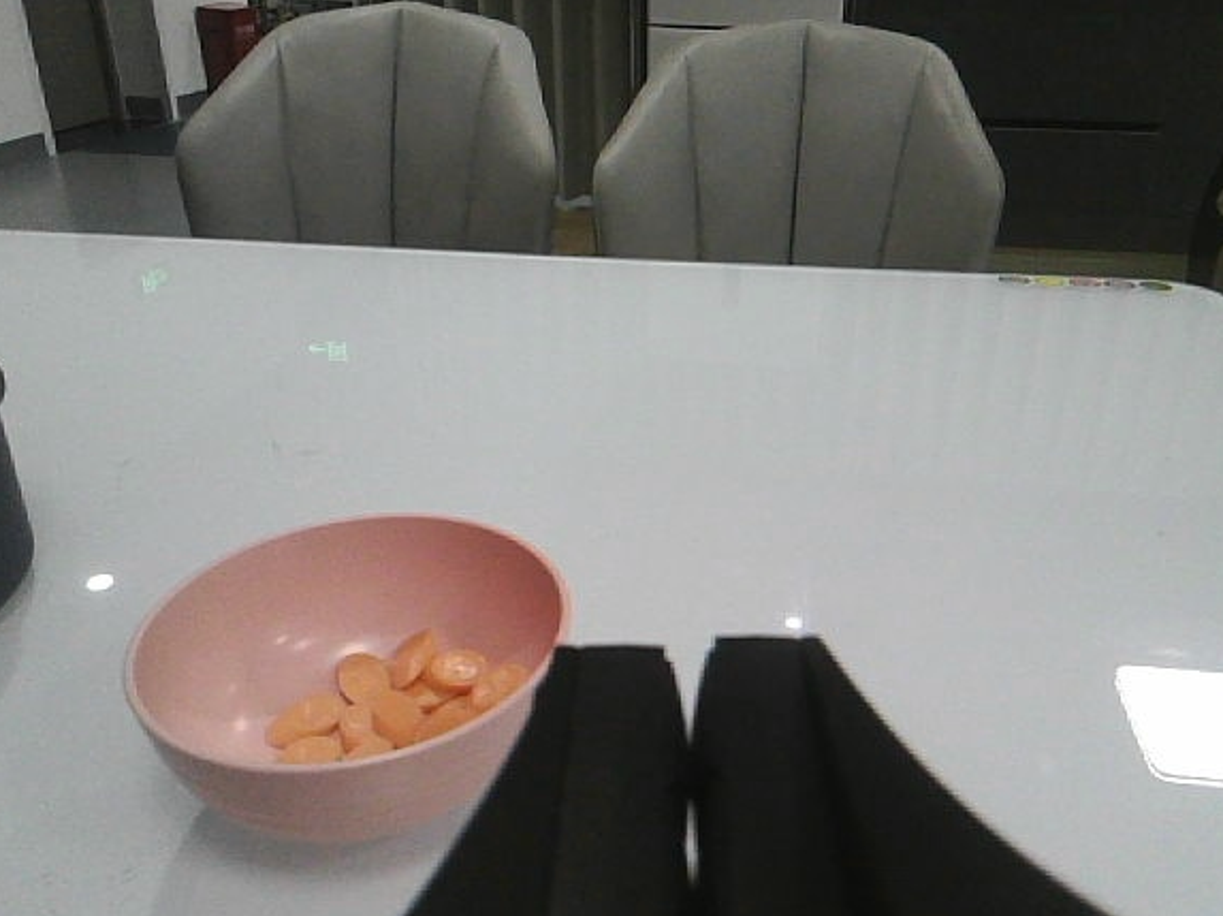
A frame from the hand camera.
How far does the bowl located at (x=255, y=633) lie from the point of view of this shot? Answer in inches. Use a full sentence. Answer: Along the camera's viewing axis, the bowl located at (x=255, y=633) is 14.6 inches out.
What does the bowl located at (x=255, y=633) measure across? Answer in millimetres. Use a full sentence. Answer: The breadth of the bowl located at (x=255, y=633) is about 124 millimetres.
